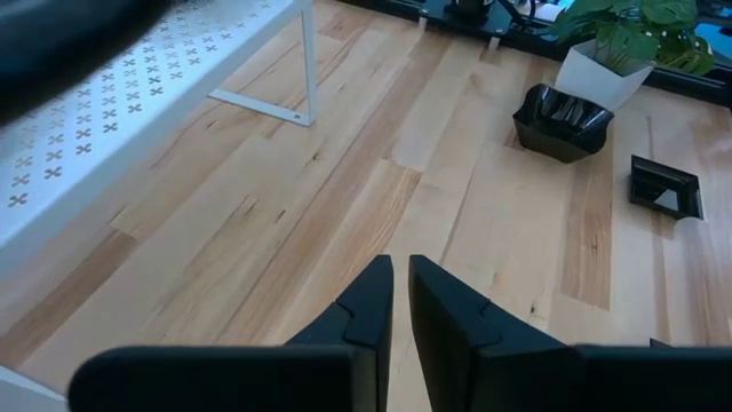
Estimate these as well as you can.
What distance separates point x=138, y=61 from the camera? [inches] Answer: roughly 8 in
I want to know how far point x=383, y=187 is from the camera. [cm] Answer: roughly 35 cm
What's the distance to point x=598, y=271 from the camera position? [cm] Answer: roughly 30 cm
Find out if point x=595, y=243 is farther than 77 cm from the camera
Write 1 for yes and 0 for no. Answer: 0
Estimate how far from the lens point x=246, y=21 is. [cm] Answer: roughly 24 cm
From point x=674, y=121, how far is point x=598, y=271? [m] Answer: roughly 0.28 m
